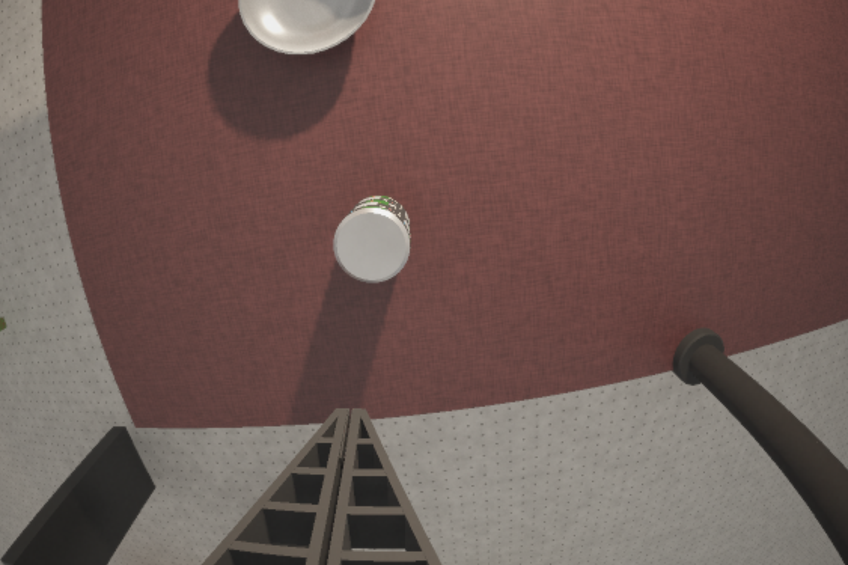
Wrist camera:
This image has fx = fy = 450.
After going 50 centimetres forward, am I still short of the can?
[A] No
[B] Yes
A
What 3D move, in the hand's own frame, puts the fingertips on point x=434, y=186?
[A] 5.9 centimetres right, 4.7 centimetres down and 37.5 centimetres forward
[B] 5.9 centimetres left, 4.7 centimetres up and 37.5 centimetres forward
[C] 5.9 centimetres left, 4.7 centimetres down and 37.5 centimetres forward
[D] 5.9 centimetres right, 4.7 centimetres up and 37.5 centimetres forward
D
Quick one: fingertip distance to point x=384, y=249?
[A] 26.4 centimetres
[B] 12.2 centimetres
A
